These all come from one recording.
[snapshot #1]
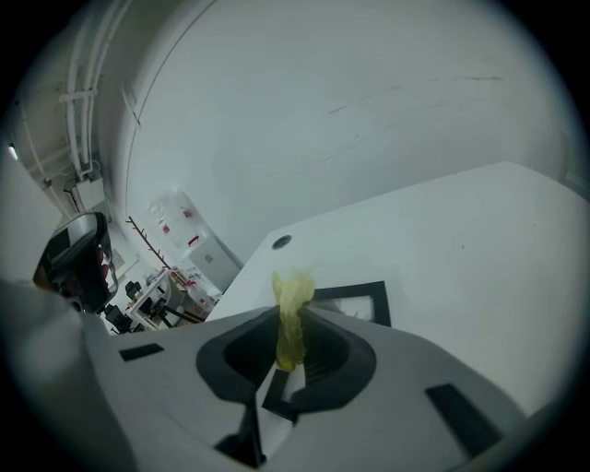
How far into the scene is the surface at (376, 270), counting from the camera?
It's 0.175 m away.

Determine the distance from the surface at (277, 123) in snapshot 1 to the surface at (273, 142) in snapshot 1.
It comes to 0.083 m.

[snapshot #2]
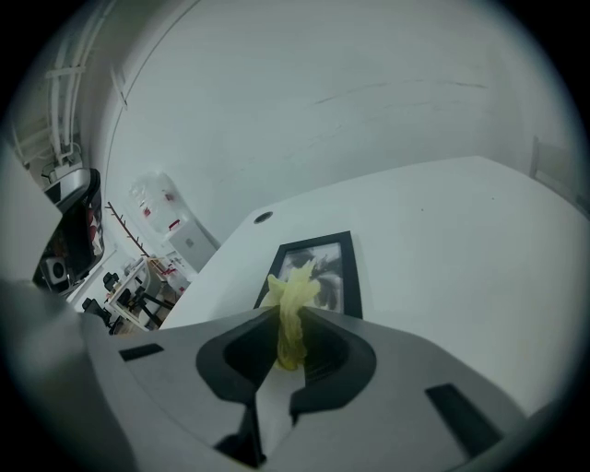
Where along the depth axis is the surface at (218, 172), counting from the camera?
Depth: 0.719 m.

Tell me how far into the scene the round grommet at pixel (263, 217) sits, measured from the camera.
The depth is 0.432 m.

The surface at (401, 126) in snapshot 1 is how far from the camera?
0.359 m from the camera.

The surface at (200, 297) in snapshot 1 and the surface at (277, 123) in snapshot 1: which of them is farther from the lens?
That would be the surface at (200, 297) in snapshot 1.

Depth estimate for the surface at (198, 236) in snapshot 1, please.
Depth: 0.996 m.

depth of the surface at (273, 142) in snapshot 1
I'd say 0.552 m.

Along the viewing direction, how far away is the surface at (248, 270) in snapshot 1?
The surface at (248, 270) in snapshot 1 sits about 0.367 m away.

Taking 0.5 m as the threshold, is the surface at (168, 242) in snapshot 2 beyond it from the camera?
yes

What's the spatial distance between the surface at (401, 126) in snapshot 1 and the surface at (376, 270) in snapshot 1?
Approximately 0.571 m.

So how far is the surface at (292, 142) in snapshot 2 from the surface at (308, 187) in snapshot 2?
They're about 0.227 m apart.

